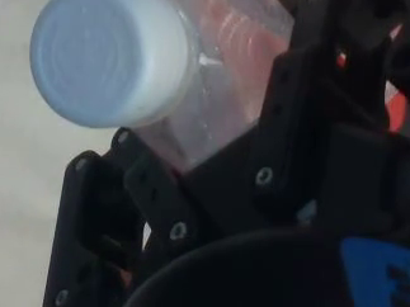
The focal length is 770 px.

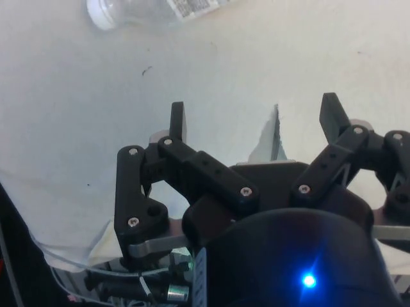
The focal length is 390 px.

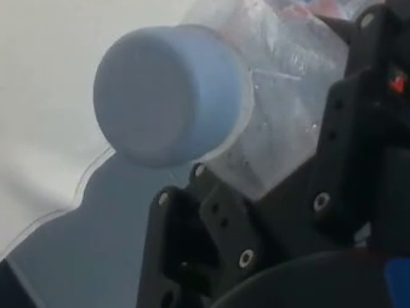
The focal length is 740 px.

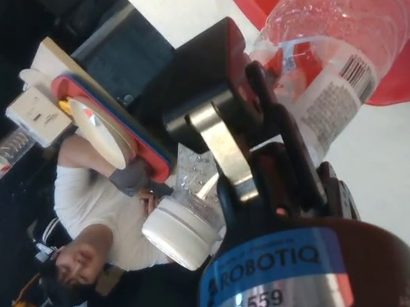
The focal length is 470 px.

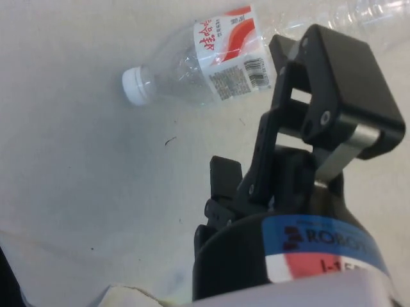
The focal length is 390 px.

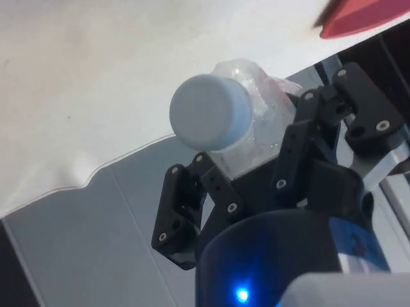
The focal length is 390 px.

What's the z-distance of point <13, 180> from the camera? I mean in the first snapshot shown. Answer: 465 millimeters.
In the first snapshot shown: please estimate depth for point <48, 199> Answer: 484 millimeters.
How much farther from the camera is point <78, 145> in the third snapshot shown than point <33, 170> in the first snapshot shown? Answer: 289 millimeters.
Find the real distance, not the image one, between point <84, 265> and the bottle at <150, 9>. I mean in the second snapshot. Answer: 497 millimeters.
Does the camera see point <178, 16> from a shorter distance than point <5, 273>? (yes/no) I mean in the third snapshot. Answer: Yes.
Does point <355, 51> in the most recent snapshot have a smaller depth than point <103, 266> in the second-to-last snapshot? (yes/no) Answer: No.
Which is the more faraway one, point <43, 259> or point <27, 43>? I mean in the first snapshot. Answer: Point <43, 259>.
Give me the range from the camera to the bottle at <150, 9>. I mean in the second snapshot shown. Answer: 319 millimeters.
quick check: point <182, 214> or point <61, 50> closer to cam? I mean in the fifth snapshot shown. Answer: Point <61, 50>.
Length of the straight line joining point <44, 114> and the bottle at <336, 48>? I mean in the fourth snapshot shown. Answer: 1238 millimeters.
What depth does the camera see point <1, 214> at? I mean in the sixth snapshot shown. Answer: 701 millimeters.
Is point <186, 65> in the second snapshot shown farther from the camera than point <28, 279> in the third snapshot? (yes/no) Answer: No.
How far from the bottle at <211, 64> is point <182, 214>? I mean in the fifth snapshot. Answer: 239 millimeters.
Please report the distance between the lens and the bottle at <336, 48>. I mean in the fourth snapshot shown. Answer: 201 millimeters.
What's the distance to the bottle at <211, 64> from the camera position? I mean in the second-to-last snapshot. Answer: 287 millimeters.
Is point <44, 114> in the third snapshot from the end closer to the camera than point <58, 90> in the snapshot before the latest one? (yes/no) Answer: No.
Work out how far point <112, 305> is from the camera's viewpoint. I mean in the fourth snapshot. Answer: 3352 millimeters.
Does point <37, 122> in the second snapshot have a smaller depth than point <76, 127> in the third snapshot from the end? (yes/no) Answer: Yes.
